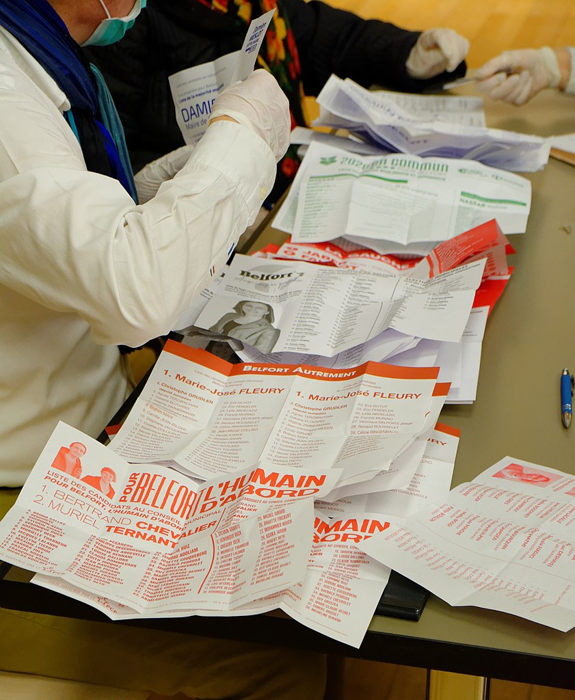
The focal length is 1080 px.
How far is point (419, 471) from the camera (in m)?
1.00
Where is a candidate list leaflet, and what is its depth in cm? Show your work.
Location: (276, 415)
Endpoints: (127, 415), (438, 413)
Span in pixels = sqrt((438 - 127)**2 + (415 - 413)**2) = 311 px
Real span ~ 30.0 cm
Depth = focal length * real span / span in pixels = 1080 * 30.0 / 311 = 104.2 cm
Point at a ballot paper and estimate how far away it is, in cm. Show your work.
Location: (307, 601)
Endpoints: (32, 582), (388, 573)
Span in pixels = sqrt((388 - 32)**2 + (582 - 573)**2) = 356 px
Real span ~ 29.6 cm
Depth = focal length * real span / span in pixels = 1080 * 29.6 / 356 = 89.8 cm
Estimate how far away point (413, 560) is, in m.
0.91
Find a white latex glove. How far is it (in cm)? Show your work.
Location: (258, 109)
Endpoints: (232, 83), (288, 139)
Span in pixels = sqrt((288 - 232)**2 + (139 - 83)**2) = 79 px
Real span ~ 8.8 cm
Depth = focal length * real span / span in pixels = 1080 * 8.8 / 79 = 120.3 cm
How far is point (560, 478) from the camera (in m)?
0.98
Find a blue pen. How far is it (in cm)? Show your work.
Location: (567, 397)
Endpoints: (566, 369), (567, 427)
Span in pixels = sqrt((567 - 566)**2 + (427 - 369)**2) = 58 px
Real span ~ 5.8 cm
Depth = focal length * real span / span in pixels = 1080 * 5.8 / 58 = 108.0 cm
